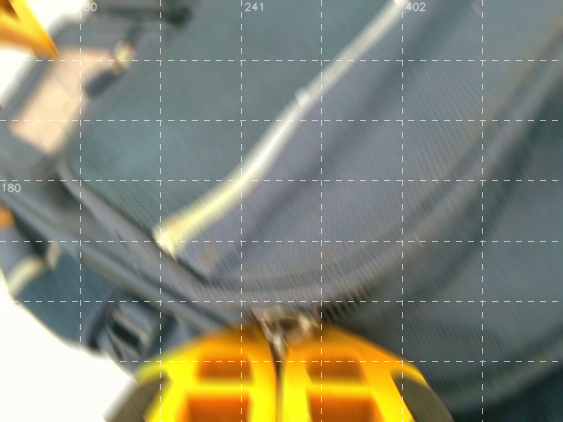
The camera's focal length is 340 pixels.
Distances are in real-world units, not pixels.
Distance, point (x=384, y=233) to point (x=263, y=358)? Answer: 4 centimeters
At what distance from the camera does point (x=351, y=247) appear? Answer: 9 centimeters
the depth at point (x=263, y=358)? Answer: 7 centimeters
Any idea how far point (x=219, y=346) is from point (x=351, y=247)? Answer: 4 centimeters
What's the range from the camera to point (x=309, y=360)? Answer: 7 centimeters
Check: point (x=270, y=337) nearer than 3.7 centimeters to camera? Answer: no
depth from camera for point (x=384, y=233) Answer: 9 centimeters
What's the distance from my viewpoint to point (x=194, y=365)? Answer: 7 centimeters
